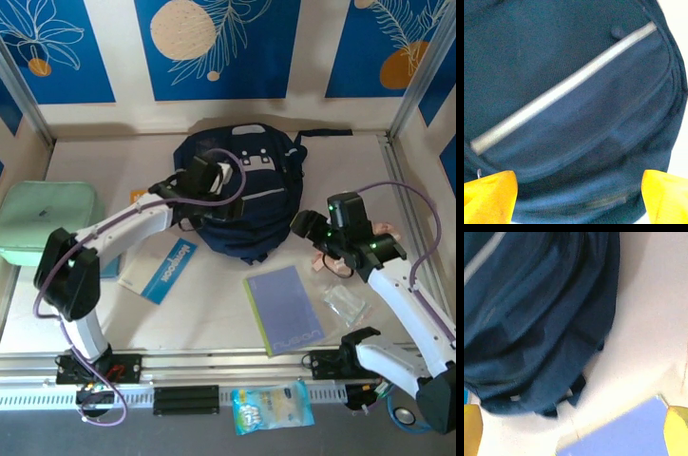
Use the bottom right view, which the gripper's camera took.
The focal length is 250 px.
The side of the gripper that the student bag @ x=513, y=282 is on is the left.
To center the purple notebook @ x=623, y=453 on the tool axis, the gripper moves 50 mm to the right and 151 mm down.
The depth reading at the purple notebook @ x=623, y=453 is 249 mm.
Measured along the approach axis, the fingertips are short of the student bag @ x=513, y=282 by 174 mm.
